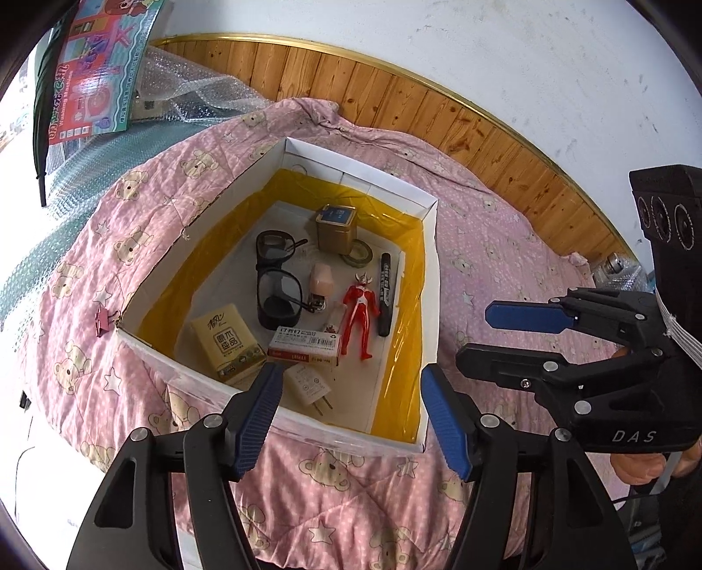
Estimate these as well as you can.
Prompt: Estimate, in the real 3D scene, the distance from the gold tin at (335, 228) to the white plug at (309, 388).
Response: About 20.0 cm.

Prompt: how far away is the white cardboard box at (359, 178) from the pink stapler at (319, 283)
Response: Roughly 15.1 cm.

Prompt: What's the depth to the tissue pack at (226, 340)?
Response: It's roughly 24.4 cm from the lens.

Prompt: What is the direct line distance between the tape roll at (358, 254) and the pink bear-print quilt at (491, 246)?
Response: Looks like 35.2 cm.

